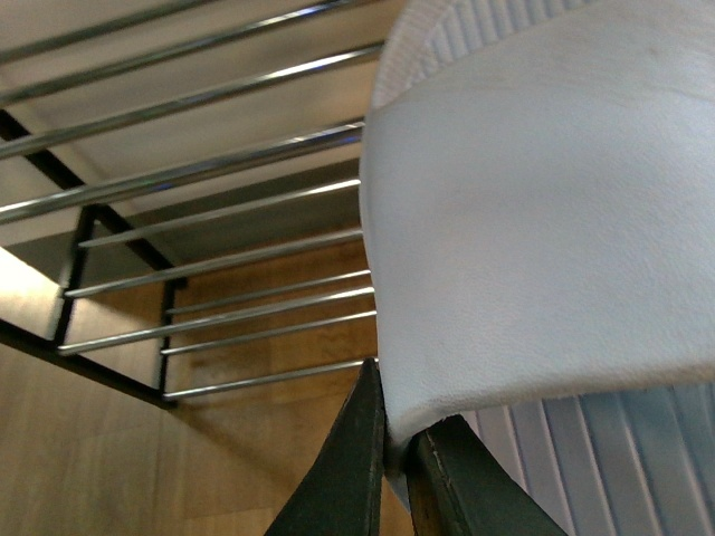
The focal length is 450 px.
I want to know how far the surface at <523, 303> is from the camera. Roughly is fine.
Close to 3 in.
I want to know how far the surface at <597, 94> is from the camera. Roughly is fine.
Close to 3 in.
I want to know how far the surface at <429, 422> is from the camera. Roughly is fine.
Close to 3 in.
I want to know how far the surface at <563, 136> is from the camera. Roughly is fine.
Close to 3 in.
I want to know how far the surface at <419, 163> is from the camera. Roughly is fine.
Close to 3 in.
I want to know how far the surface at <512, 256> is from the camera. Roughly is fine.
Close to 3 in.
